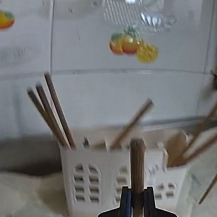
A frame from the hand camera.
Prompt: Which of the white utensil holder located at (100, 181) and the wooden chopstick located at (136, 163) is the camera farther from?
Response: the white utensil holder

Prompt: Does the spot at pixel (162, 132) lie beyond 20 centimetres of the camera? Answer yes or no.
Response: yes

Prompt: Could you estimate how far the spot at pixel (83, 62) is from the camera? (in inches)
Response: 15 inches

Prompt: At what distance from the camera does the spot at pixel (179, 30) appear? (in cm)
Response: 41 centimetres

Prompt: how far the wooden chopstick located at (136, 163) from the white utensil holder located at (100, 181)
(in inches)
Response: 7 inches

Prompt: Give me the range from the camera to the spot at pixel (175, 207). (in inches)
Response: 14 inches

